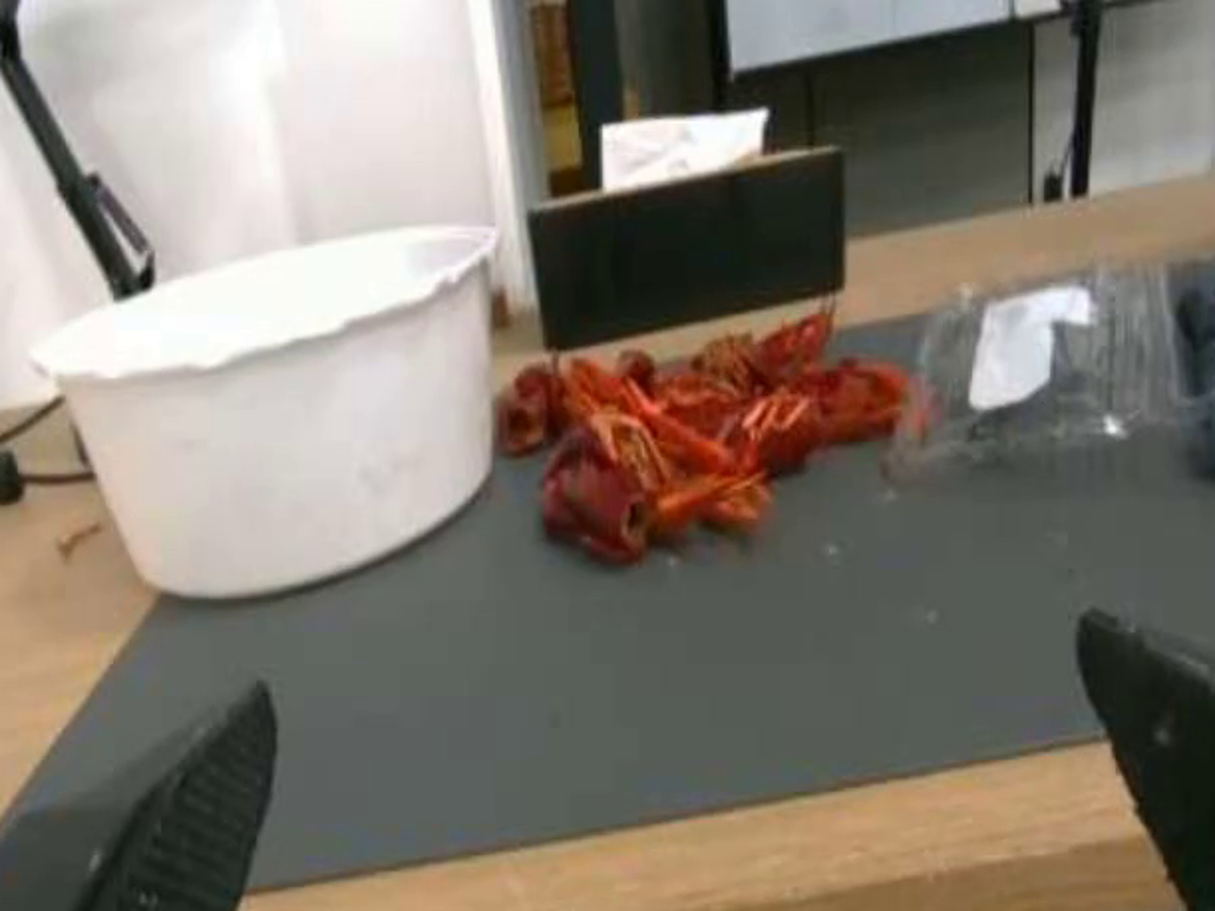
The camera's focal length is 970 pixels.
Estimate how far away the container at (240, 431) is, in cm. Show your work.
Actual size ≈ 17.8 cm
Edges: (96, 471), (487, 363)
Size in the image = √((487 - 96)² + (471 - 363)²) = 406 px
Depth = focal length × actual size / size in the image = 970 × 17.8 / 406 = 42.5 cm
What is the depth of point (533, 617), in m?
0.381
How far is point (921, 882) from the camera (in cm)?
24.8
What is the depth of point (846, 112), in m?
2.597
